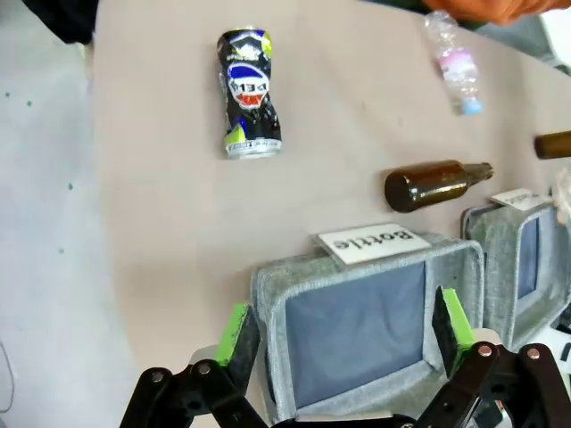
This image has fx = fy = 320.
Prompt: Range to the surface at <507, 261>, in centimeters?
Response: 36.3

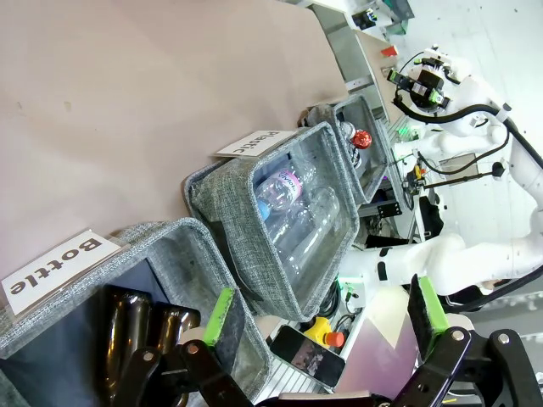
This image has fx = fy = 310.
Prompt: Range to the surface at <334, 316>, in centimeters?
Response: 85.0

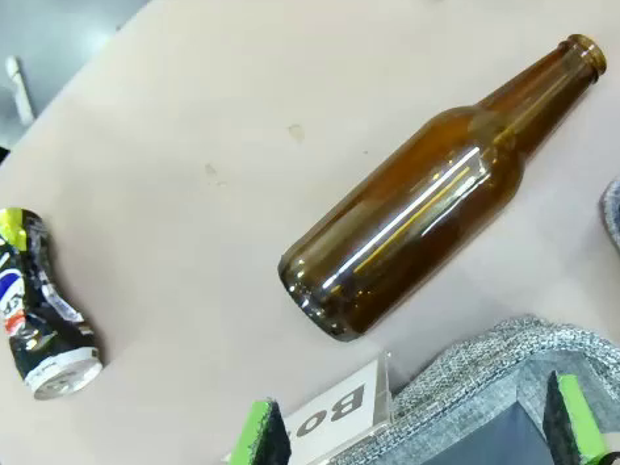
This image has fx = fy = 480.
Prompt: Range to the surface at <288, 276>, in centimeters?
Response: 20.5

